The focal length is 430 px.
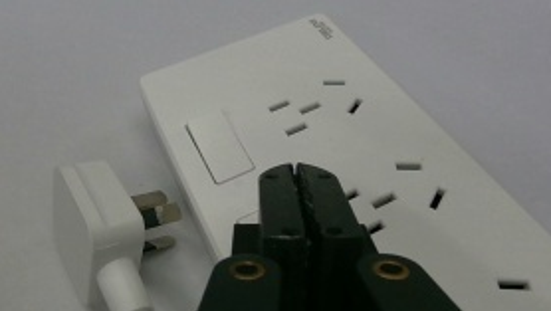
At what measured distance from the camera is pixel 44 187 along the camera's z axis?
16.5 cm

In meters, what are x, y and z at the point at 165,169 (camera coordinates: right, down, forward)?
(-0.044, 0.006, 0.169)

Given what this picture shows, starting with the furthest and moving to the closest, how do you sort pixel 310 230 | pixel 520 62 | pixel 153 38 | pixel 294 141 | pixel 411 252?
pixel 153 38 → pixel 520 62 → pixel 294 141 → pixel 411 252 → pixel 310 230

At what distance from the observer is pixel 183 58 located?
0.688 ft

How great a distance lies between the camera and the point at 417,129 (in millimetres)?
145

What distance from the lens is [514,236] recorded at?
12.1 cm

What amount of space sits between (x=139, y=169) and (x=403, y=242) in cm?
10.4

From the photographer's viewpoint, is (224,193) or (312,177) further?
(224,193)

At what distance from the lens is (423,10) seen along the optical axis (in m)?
0.226

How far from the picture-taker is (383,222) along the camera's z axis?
12.4 centimetres

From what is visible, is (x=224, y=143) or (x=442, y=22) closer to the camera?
(x=224, y=143)

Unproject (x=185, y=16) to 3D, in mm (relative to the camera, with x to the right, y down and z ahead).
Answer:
(-48, -74, 231)

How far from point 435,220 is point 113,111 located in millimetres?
139

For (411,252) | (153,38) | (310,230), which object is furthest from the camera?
(153,38)

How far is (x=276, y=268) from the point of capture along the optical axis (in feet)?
0.231

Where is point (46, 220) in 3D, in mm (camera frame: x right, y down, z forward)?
(-85, 24, 156)

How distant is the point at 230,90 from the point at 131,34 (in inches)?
3.71

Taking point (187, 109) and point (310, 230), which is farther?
point (187, 109)

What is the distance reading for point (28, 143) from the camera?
179mm

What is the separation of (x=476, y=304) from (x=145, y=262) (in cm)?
10.2

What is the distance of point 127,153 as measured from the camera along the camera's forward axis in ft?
0.572

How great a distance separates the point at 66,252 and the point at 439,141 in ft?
0.412
